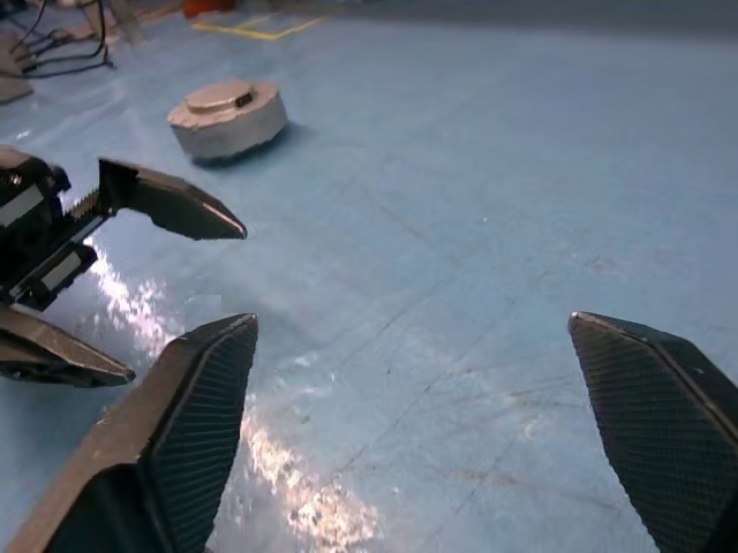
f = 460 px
the surface at (221, 220) depth value: 205 mm
greater camera distance (the surface at (345, 313), the surface at (593, 324)): The surface at (345, 313)
measured depth of the surface at (635, 478): 79 mm
range the surface at (593, 324) to the surface at (562, 417): 92 mm
